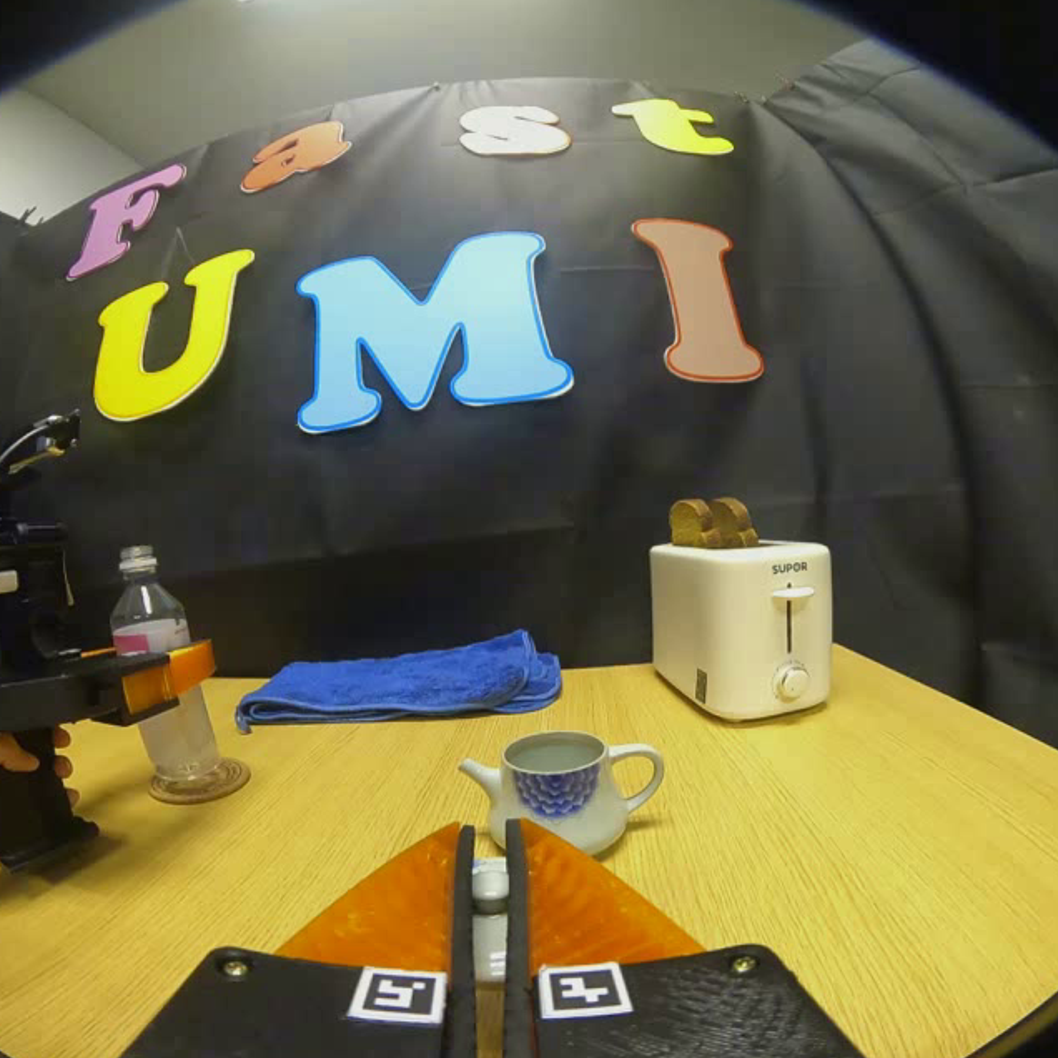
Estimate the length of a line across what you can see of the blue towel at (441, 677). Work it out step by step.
True size ≈ 35.5 cm
Edges: (249, 692), (559, 668)
Size in pixels = √((559 − 249)² + (692 − 668)²) = 311 px
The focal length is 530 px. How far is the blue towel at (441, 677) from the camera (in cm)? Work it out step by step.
Depth = focal length × true size / size in pixels = 530 × 35.5 / 311 = 60.5 cm
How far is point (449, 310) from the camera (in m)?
0.60
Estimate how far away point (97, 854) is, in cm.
25.7
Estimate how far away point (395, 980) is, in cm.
6.3
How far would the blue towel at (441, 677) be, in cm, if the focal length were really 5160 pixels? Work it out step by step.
Depth = focal length × true size / size in pixels = 5160 × 35.5 / 311 = 589.0 cm
